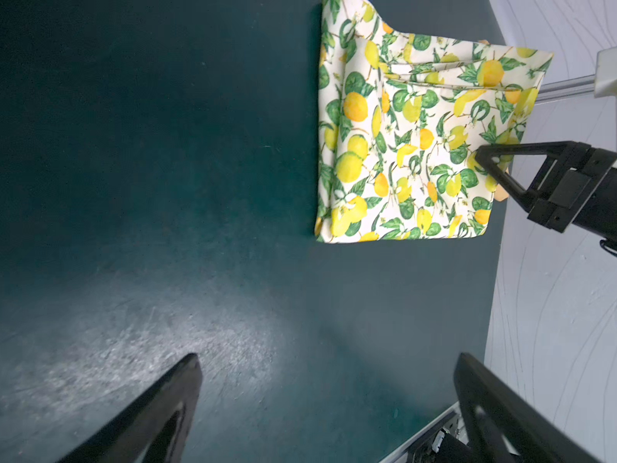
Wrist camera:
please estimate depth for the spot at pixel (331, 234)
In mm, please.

227 millimeters

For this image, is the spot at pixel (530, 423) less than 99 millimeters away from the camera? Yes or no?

yes

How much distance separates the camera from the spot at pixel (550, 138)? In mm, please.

594 millimeters

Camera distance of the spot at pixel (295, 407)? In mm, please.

245 millimeters

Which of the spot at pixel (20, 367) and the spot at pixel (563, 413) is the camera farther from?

the spot at pixel (563, 413)

